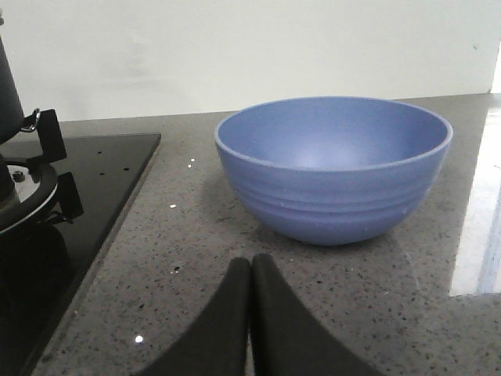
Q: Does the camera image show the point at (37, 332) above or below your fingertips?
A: below
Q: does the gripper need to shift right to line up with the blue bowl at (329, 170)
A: yes
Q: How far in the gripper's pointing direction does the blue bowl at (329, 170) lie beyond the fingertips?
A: 8.0 cm
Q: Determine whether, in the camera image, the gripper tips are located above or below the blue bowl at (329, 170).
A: below
